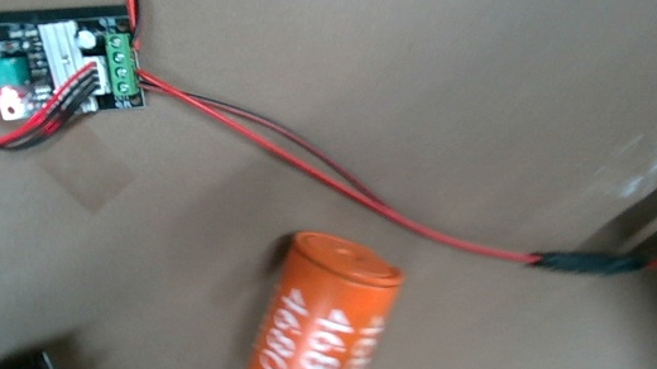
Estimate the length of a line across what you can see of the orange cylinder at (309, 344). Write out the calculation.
True size: about 4.4 cm
Edges: (262, 324), (366, 368)
Apparent size = sqrt((366 - 262)^2 + (368 - 324)^2) = 113 px
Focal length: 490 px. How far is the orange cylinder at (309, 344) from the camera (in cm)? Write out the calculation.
Distance = focal length * true size / apparent size = 490 * 4.4 / 113 = 19.1 cm
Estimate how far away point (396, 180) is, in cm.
21.2
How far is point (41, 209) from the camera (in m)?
0.19
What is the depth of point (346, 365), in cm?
18.5
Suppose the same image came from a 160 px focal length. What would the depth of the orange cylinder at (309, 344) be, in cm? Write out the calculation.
Distance = focal length * true size / apparent size = 160 * 4.4 / 113 = 6.2 cm
